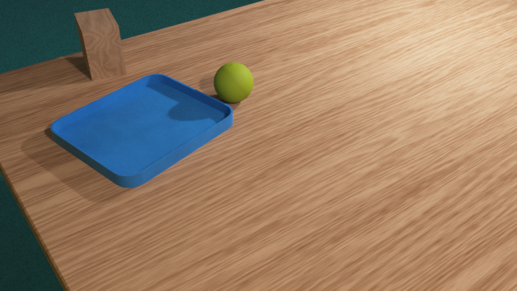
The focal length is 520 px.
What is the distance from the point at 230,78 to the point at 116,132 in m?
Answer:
0.159 m
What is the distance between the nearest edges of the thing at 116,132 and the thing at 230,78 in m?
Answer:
0.009 m
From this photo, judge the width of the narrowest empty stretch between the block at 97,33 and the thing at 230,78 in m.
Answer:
0.148 m
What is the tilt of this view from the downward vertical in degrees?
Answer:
53°
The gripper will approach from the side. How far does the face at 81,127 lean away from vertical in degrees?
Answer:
90°
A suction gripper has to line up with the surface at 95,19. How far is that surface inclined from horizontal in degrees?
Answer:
0°
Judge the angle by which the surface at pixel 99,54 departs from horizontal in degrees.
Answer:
90°
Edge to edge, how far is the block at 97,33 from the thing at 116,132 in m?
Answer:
0.049 m
